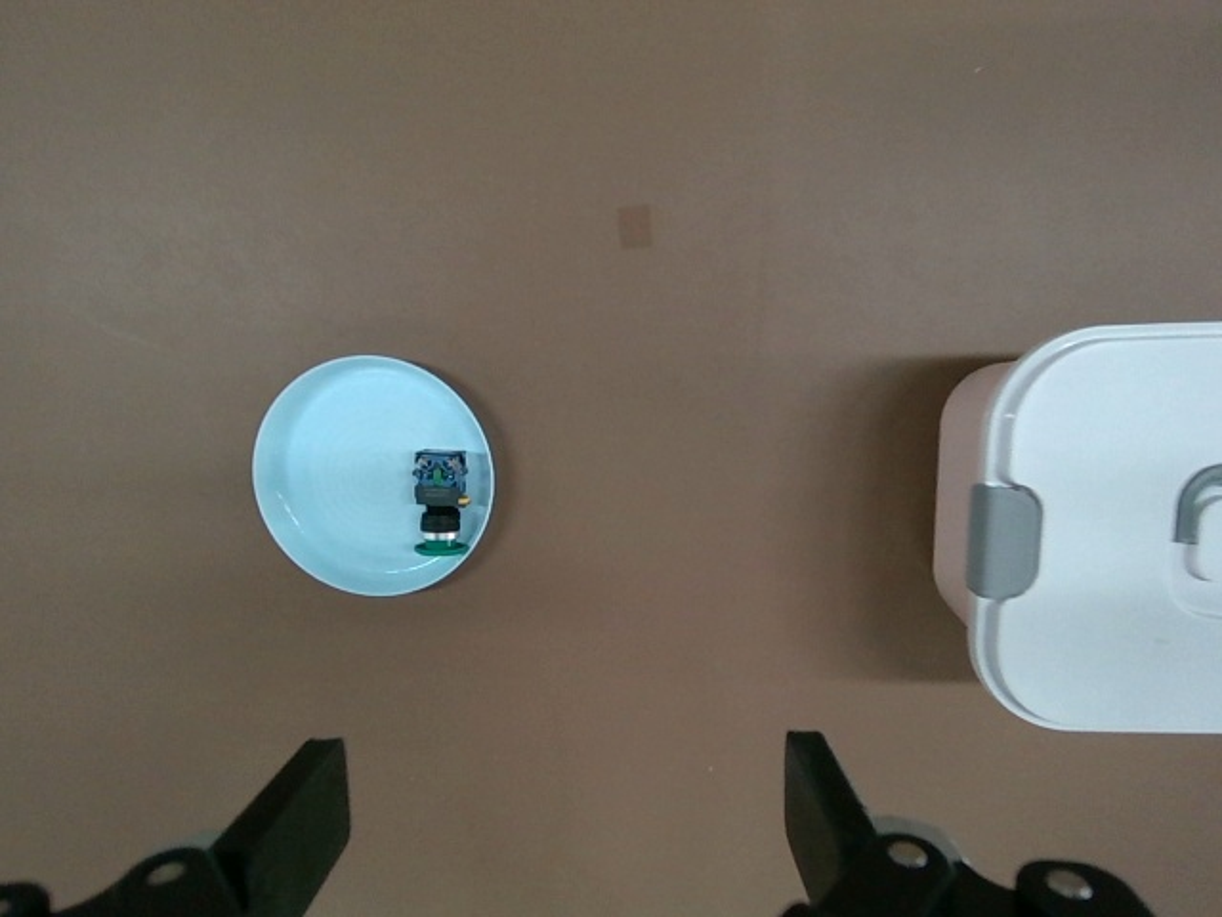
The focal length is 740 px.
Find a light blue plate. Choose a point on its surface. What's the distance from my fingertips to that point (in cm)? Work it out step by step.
Where the fingertips would meet: at (570, 746), depth: about 16.4 cm
Light blue plate: at (340, 434), depth: about 57.1 cm
Forward = object depth - fingertip depth = 57.1 - 16.4 = 40.7 cm
Right of the fingertips: about -20.3 cm
Down from the fingertips: about -8.7 cm
Distance = sqrt(forward^2 + right^2 + down^2) = sqrt(40.7^2 + (-20.3)^2 + (-8.7)^2) = 46.3 cm
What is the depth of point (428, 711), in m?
0.608
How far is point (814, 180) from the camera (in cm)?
53.3
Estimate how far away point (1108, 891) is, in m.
0.093
